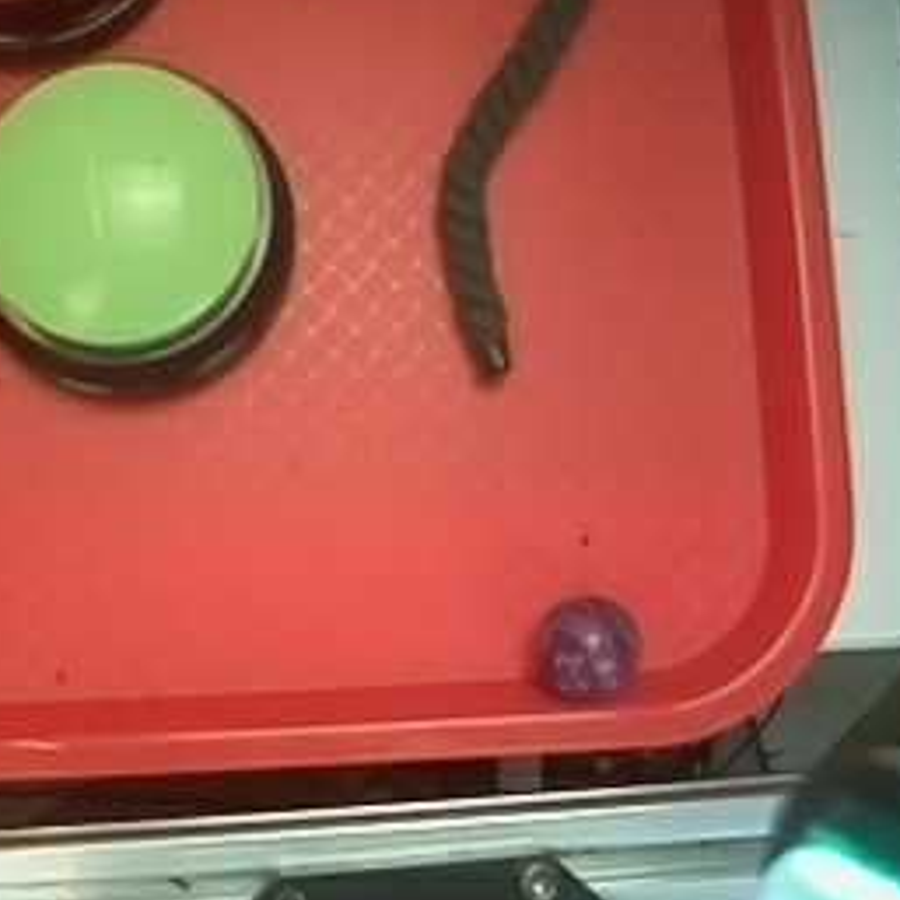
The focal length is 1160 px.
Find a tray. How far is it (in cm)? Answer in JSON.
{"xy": [709, 379], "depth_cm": 31.6}
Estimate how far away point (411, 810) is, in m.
0.29
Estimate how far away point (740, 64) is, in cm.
32.0
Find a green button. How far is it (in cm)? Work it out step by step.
Position in the image: (120, 215)
Opposite edges: (129, 64), (129, 393)
Span in the image = 393 - 64 = 329 px
Real span ~ 8.3 cm
Depth = focal length * real span / span in the image = 1160 * 8.3 / 329 = 29.3 cm
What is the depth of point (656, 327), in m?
0.32
